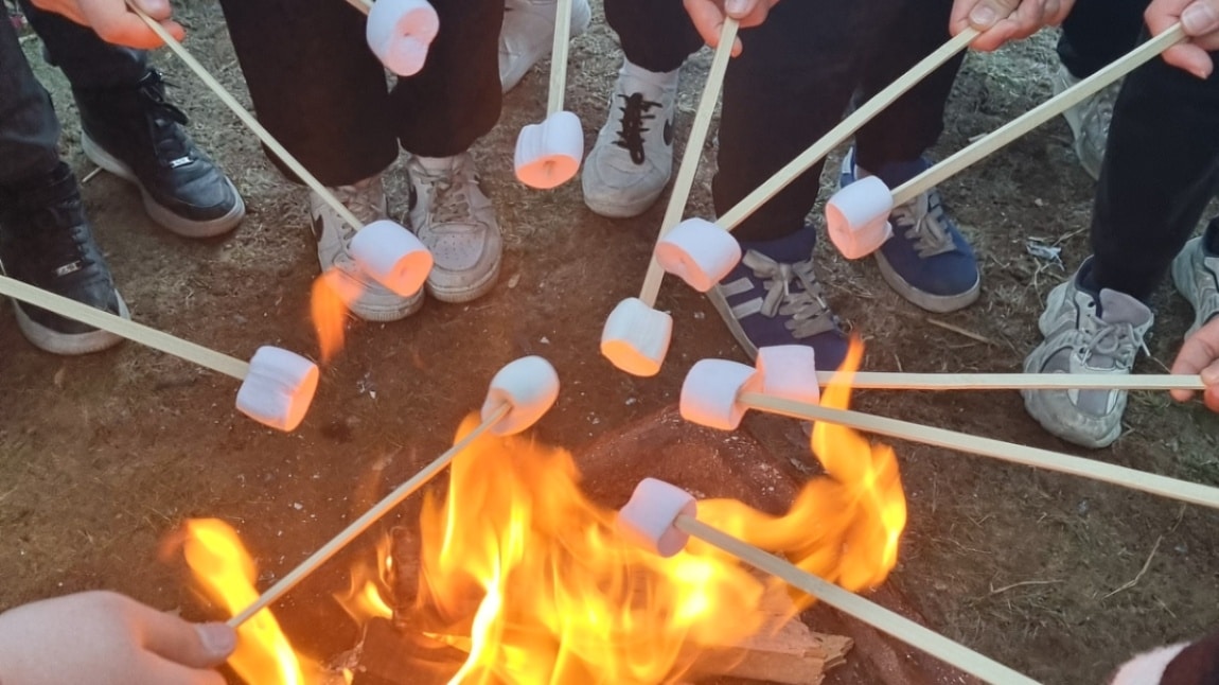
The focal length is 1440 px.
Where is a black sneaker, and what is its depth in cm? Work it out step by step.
Position in the image: (157, 157)
Endpoints: (82, 89), (228, 230)
Apparent size = sqrt((228 - 82)^2 + (230 - 89)^2) = 203 px
Actual size: about 20.8 cm
Distance = focal length * actual size / apparent size = 1440 * 20.8 / 203 = 147.5 cm
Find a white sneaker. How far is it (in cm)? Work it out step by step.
Position in the image: (633, 145)
Endpoints: (612, 217), (653, 72)
Apparent size = sqrt((653 - 612)^2 + (217 - 72)^2) = 151 px
Actual size: about 15.9 cm
Distance = focal length * actual size / apparent size = 1440 * 15.9 / 151 = 151.6 cm
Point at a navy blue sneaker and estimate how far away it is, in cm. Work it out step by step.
Position in the image: (923, 245)
Endpoints: (853, 147), (958, 309)
Apparent size = sqrt((958 - 853)^2 + (309 - 147)^2) = 193 px
Actual size: about 19.6 cm
Distance = focal length * actual size / apparent size = 1440 * 19.6 / 193 = 146.2 cm
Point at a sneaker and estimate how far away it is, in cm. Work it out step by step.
Position in the image: (1087, 350)
Endpoints: (1072, 440), (1087, 262)
Apparent size = sqrt((1087 - 1072)^2 + (440 - 262)^2) = 179 px
Actual size: about 17.1 cm
Distance = focal length * actual size / apparent size = 1440 * 17.1 / 179 = 137.6 cm
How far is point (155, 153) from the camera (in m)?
1.470
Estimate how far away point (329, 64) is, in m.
1.239
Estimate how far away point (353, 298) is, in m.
1.399
